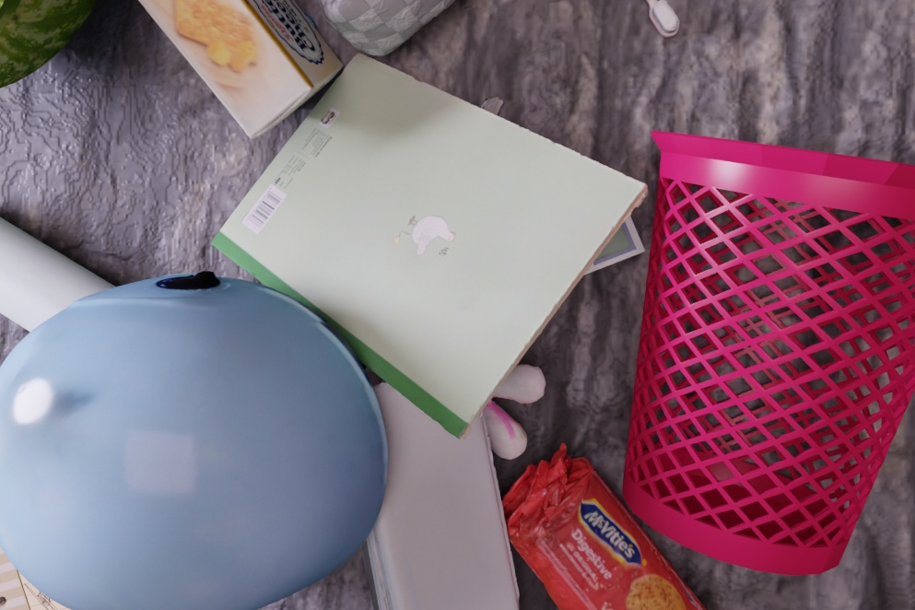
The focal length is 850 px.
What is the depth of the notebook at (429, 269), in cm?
55.1
